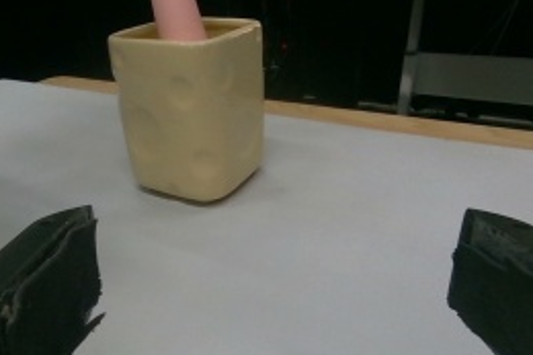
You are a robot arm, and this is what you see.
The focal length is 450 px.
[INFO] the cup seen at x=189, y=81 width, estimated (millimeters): 98
